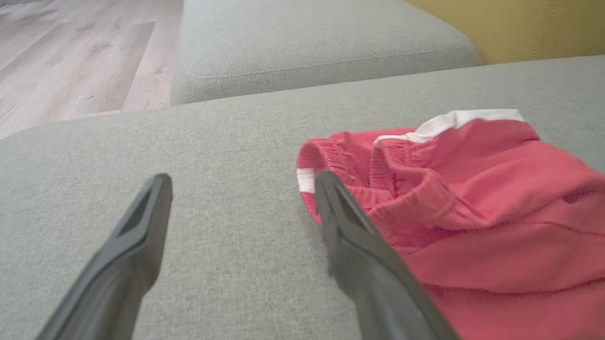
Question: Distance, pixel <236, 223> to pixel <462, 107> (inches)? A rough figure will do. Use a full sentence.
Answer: The 3D distance between pixel <236, 223> and pixel <462, 107> comes to 10 in.

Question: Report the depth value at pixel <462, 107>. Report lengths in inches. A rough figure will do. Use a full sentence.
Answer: Relative to the camera, pixel <462, 107> sits at a depth of 15 in.

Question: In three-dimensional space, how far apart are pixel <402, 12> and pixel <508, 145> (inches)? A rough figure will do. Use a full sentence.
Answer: Taking depth into account, pixel <402, 12> and pixel <508, 145> are 24 in apart.

